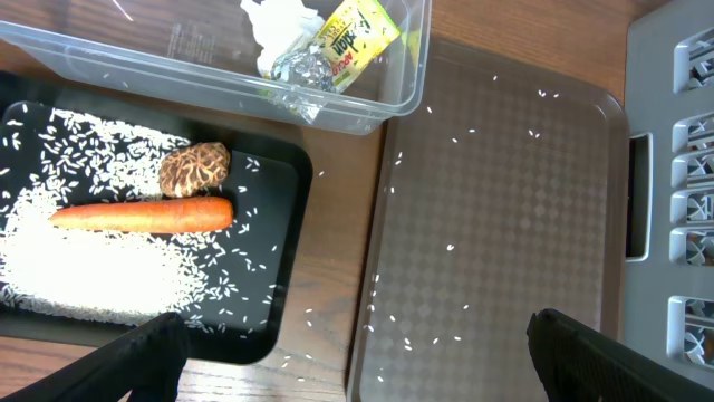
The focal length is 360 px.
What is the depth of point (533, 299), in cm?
39.0
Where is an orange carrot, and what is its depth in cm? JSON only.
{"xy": [146, 214], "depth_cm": 29.5}
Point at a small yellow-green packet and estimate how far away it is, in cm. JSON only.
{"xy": [357, 31], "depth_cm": 33.3}
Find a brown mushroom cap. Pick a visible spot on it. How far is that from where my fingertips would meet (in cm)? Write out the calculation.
Where the fingertips would meet: pixel (356, 330), depth ≈ 9.5 cm
Brown mushroom cap: pixel (192, 168), depth ≈ 30.4 cm
Ahead = object depth - fingertip depth = 30.4 - 9.5 = 20.9 cm
Right of the fingertips ≈ -14.0 cm
Down from the fingertips ≈ -6.2 cm
Distance = √(ahead² + right² + down²) = √(20.9² + (-14.0)² + (-6.2)²) = 25.9 cm
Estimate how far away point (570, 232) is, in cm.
40.9
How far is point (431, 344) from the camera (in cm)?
35.9
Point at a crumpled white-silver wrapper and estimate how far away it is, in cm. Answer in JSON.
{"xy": [283, 50], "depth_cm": 32.5}
